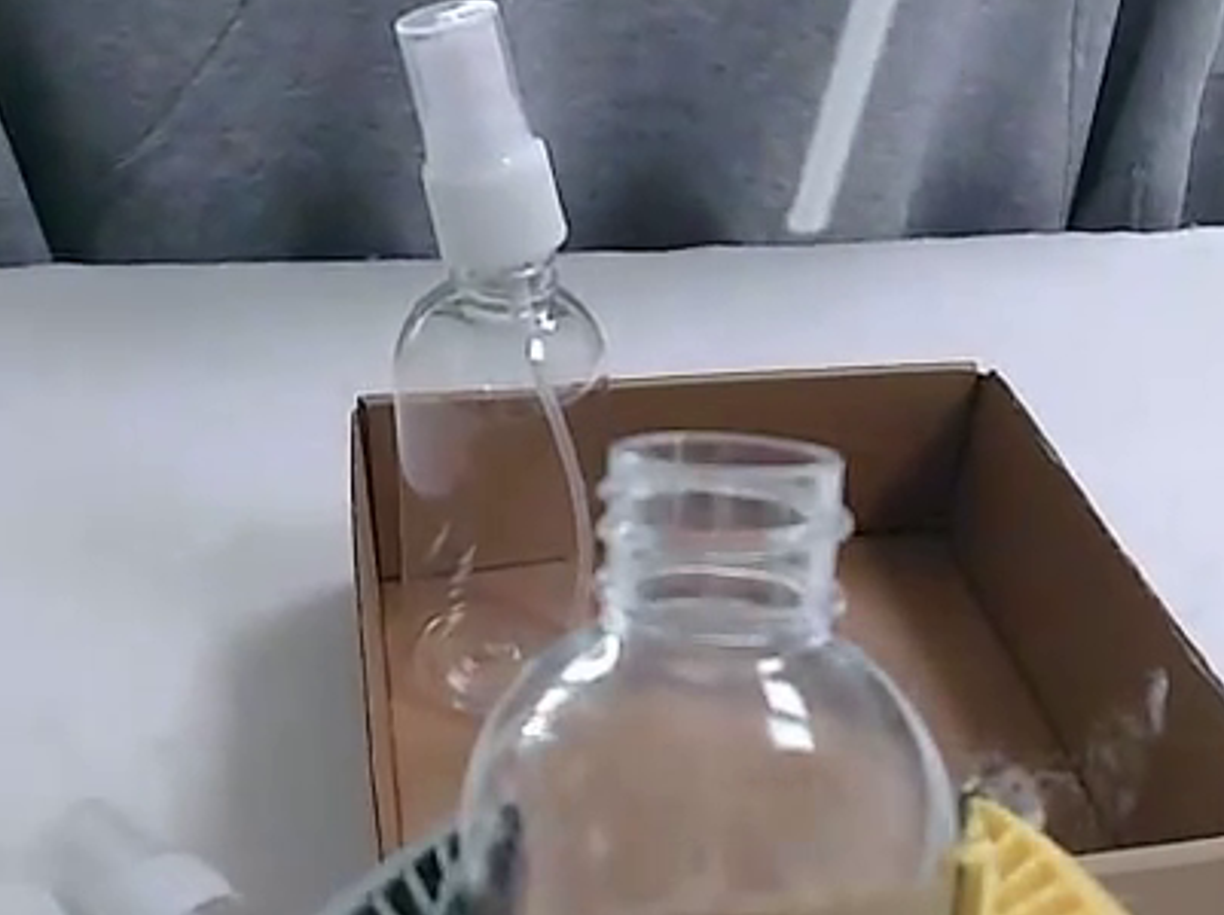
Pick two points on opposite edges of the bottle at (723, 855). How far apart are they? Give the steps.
Real size ≈ 4.2 cm
Edge pixels: (462, 858), (947, 854)
Size in the image = √((947 − 462)² + (858 − 854)²) = 485 px
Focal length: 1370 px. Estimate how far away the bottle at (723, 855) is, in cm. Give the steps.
Distance = focal length × real size ÷ size in the image = 1370 × 4.2 ÷ 485 = 11.9 cm
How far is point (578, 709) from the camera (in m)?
0.117
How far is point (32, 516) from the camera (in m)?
0.419
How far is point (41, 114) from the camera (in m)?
0.532
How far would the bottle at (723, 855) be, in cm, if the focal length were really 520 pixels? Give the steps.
Distance = focal length × real size ÷ size in the image = 520 × 4.2 ÷ 485 = 4.5 cm
